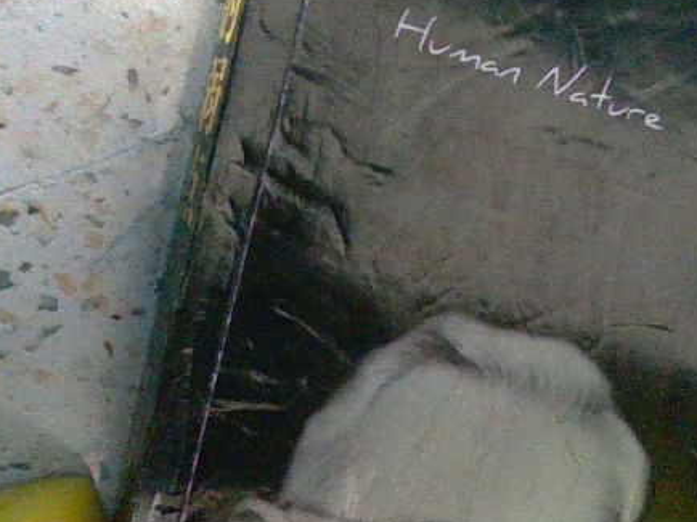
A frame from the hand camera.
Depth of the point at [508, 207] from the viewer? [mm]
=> About 82 millimeters from the camera.
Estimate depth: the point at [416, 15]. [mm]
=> Its depth is about 79 millimeters.
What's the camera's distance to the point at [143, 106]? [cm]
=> Maybe 8.6 centimeters.
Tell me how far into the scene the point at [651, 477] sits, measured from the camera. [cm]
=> The camera is 8.4 centimeters from the point at [651, 477].
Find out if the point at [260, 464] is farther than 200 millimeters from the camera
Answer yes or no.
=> No
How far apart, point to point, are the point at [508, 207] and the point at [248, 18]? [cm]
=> 4.0 centimeters
